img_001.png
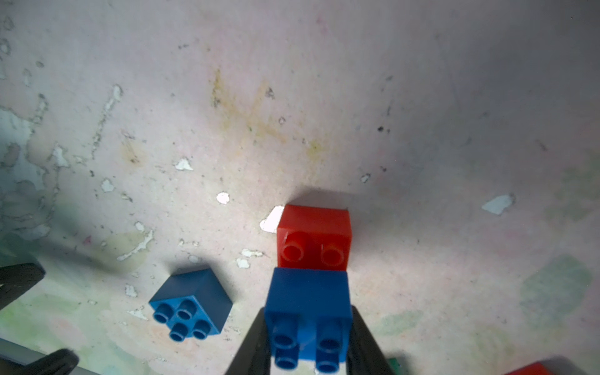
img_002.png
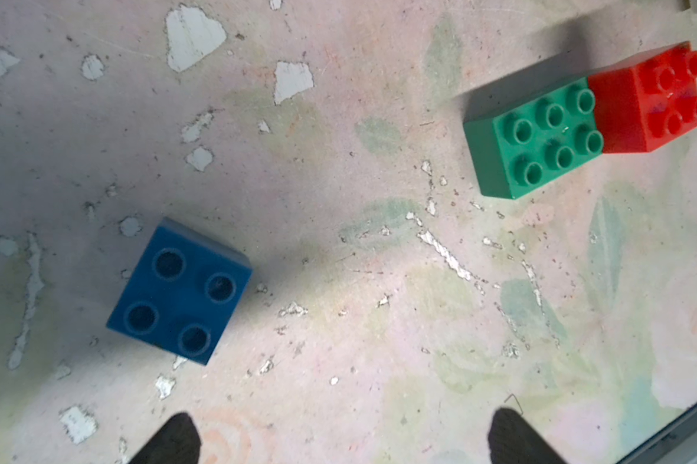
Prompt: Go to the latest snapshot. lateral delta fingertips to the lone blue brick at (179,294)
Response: Left 5 centimetres

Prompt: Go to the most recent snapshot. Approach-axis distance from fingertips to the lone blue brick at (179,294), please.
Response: 3 centimetres

